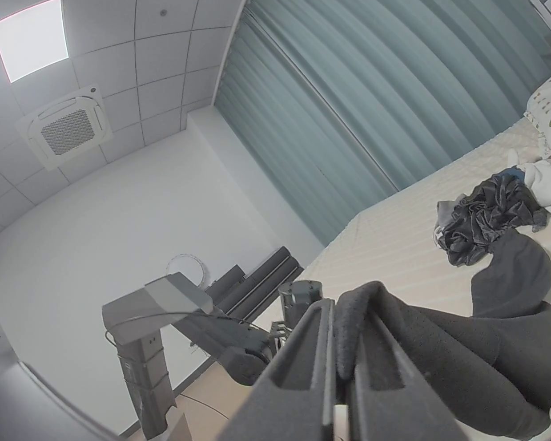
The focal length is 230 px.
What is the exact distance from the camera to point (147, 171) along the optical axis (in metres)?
3.24

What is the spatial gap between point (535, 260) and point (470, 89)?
1.42 meters

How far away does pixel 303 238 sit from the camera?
3293 millimetres

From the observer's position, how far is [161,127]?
3176 millimetres

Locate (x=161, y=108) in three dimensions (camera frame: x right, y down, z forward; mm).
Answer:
(-1591, -1410, 2805)

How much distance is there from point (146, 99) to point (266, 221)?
7.168 feet

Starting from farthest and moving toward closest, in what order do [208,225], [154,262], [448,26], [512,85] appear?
[208,225]
[154,262]
[448,26]
[512,85]

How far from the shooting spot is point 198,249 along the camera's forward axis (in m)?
3.19

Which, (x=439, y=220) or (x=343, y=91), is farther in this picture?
(x=343, y=91)

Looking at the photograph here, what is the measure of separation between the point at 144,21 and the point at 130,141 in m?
1.76

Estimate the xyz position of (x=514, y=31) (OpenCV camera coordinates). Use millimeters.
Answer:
(1338, -1079, 571)

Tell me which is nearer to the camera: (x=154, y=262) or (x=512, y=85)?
(x=512, y=85)

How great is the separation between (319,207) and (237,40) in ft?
7.62

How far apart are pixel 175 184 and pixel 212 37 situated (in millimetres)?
2031

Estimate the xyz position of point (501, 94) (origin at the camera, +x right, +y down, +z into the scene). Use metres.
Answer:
(1.400, -0.768, 0.851)

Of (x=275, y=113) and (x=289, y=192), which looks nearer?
(x=275, y=113)

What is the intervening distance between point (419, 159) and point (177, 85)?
2935 mm

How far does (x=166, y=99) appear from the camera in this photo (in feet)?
8.88

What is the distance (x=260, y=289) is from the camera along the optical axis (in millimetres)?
2917

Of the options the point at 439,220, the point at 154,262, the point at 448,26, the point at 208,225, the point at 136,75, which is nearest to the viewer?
the point at 439,220

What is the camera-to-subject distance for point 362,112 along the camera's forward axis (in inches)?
68.10

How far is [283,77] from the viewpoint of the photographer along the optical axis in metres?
2.13

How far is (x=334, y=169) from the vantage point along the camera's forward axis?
2.35 meters
